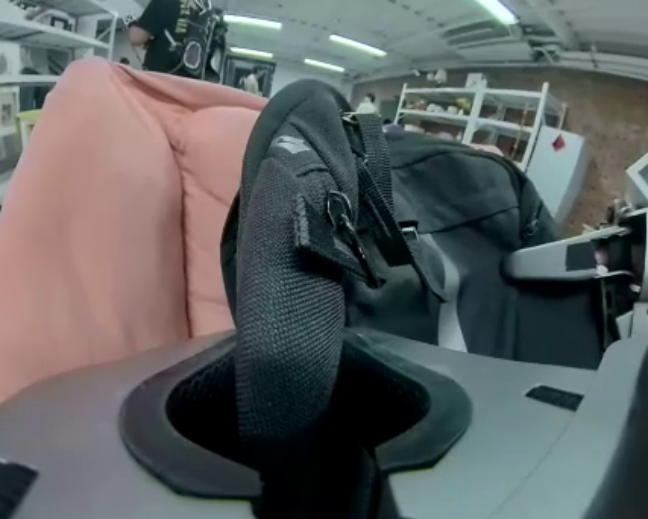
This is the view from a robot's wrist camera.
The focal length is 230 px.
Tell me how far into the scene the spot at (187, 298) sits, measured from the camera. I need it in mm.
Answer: 209 millimetres from the camera.
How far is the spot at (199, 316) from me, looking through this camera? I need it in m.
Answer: The camera is 0.211 metres from the spot at (199, 316).
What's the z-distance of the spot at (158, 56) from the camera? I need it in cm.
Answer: 70.7 centimetres, roughly.
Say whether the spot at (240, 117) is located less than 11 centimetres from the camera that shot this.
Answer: no
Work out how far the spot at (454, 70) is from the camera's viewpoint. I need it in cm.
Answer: Close to 325.4 centimetres.
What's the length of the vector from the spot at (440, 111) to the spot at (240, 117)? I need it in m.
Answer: The distance is about 4.451 metres.
